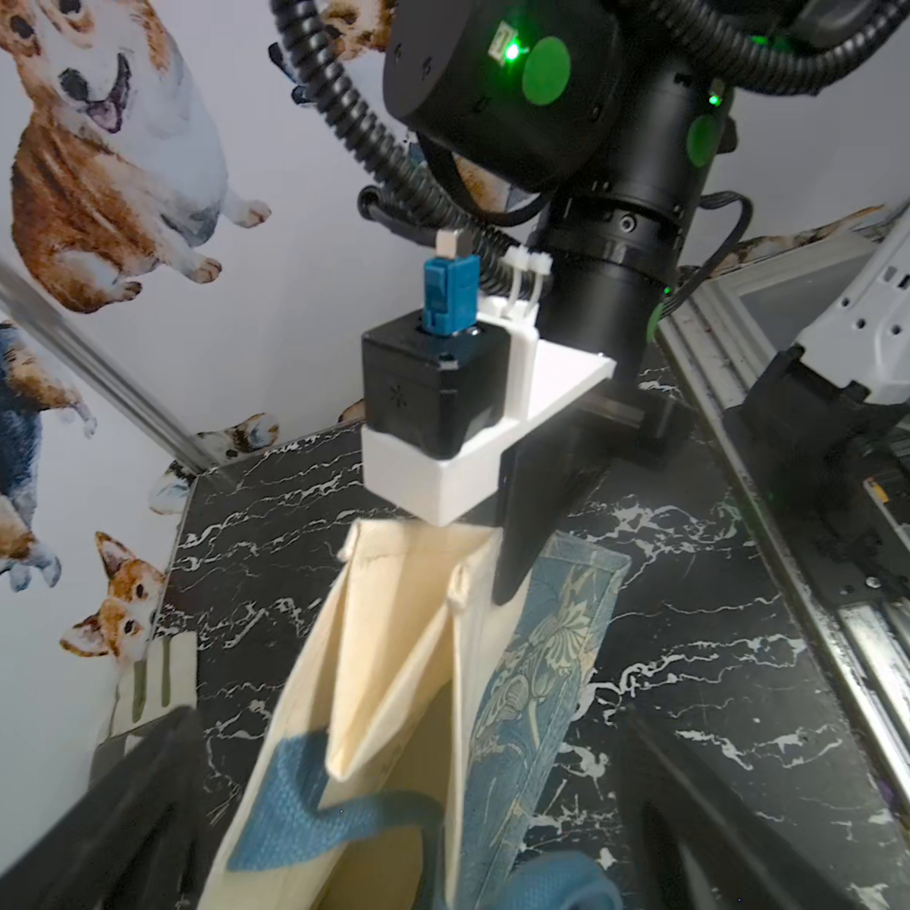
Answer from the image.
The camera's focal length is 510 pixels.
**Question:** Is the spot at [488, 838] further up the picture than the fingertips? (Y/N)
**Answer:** N.

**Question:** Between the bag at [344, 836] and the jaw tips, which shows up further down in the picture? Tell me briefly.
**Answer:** In the picture, the bag at [344, 836] appears further down.

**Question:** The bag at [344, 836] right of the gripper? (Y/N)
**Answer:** N

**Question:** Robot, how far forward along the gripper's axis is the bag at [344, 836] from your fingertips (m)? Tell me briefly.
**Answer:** 0.016 metres along the approach axis.

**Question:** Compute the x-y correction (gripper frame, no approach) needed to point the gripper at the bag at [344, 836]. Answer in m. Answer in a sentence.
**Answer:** Move 0.019 metres left and 0.063 metres down.

